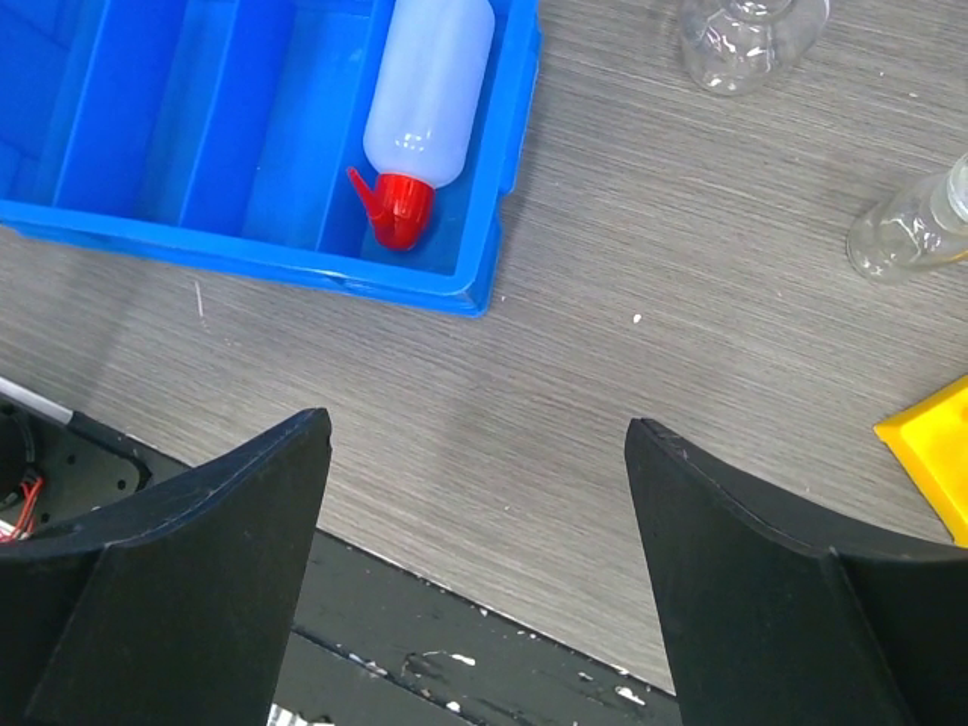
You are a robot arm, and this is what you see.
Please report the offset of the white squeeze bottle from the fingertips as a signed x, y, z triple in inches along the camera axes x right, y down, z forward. -0.9, -7.6, 6.7
